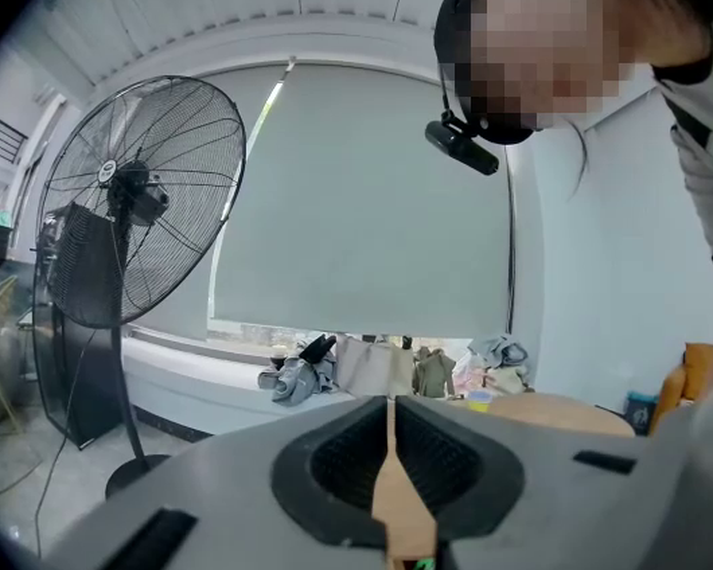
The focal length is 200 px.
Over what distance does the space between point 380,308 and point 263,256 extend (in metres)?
0.672

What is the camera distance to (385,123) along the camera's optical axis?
1118 millimetres

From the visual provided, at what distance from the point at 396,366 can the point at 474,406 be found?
14.07 inches

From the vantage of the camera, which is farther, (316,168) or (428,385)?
(316,168)

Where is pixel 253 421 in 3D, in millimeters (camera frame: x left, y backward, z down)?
(476, -759, 593)

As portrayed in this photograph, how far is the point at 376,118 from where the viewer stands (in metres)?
1.117

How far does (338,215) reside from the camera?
3.490 ft

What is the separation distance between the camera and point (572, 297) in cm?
84.9

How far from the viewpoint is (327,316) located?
102.8 centimetres

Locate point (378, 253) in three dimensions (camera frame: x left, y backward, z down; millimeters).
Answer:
(-116, -1062, -170)

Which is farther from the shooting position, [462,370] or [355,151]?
[355,151]

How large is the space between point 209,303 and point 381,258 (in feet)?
3.151

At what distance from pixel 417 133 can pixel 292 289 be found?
125.8 cm

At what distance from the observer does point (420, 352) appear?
3.087ft

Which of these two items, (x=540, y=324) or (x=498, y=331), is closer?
(x=540, y=324)

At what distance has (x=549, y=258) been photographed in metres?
0.857

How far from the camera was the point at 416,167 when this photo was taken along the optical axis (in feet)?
3.631

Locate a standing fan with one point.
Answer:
(128, 219)
